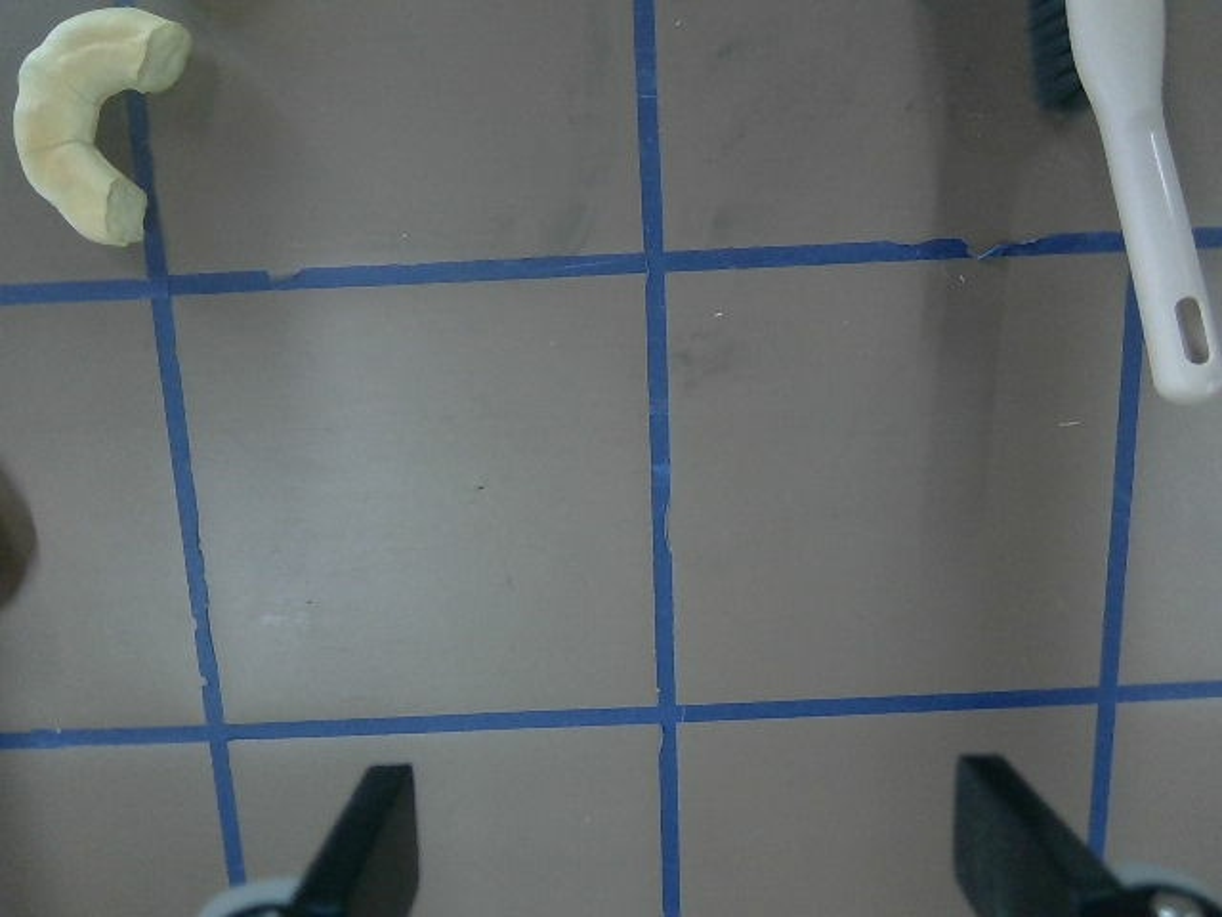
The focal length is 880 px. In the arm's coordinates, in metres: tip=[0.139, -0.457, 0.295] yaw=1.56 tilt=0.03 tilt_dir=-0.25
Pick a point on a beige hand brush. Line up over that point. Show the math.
Beige hand brush: at (1148, 170)
Going straight down, the gripper lands at: (644, 497)
Offset right in the image ~ 0.210 m
Offset up in the image ~ 0.147 m
Image right, in the arm's axes = (cos(yaw), sin(yaw)) = (cos(1.56), sin(1.56)) = (0.011, 1.000)
Image up, in the arm's axes = (-sin(yaw), cos(yaw)) = (-1.000, 0.011)
Move = offset right * image right + offset up * image up = 0.210 * (0.011, 1.000) + 0.147 * (-1.000, 0.011) = (-0.145, 0.212) m
New position = tip + move = (0.139, -0.457) + (-0.145, 0.212) = (-0.006, -0.245) m
Distance to move = sqrt((-0.145)**2 + 0.212**2) = 0.257 m
Lined up before moving (within 0.02 m)? 0.257 >= 0.02, so no
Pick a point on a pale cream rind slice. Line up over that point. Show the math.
Pale cream rind slice: at (86, 119)
Going straight down, the gripper lands at: (644, 497)
Offset right in the image ~ -0.254 m
Offset up in the image ~ 0.187 m
Image right, in the arm's axes = (cos(yaw), sin(yaw)) = (cos(1.56), sin(1.56)) = (0.011, 1.000)
Image up, in the arm's axes = (-sin(yaw), cos(yaw)) = (-1.000, 0.011)
Move = offset right * image right + offset up * image up = -0.254 * (0.011, 1.000) + 0.187 * (-1.000, 0.011) = (-0.190, -0.252) m
New position = tip + move = (0.139, -0.457) + (-0.190, -0.252) = (-0.051, -0.709) m
Distance to move = sqrt((-0.190)**2 + (-0.252)**2) = 0.316 m
Lined up before moving (within 0.02 m)? 0.316 >= 0.02, so no
